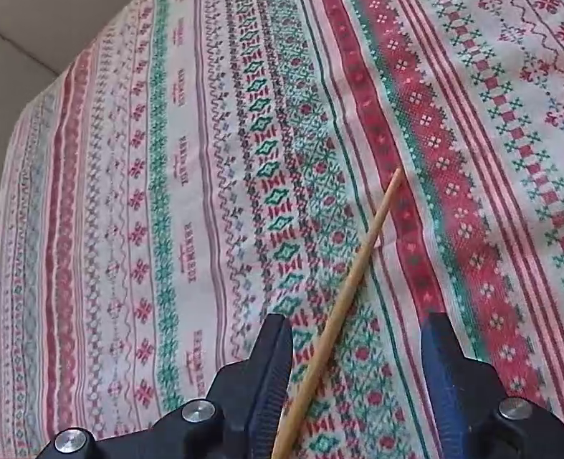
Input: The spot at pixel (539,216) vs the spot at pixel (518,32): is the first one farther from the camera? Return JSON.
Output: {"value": false}
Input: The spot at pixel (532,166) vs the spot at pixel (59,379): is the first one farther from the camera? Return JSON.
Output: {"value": false}
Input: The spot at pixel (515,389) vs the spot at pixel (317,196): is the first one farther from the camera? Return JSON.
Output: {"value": false}
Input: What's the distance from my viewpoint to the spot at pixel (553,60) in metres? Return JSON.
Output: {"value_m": 0.19}
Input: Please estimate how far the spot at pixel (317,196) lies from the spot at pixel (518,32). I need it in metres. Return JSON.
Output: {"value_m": 0.15}
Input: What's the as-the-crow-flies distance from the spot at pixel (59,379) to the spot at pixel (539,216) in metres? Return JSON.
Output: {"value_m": 0.36}
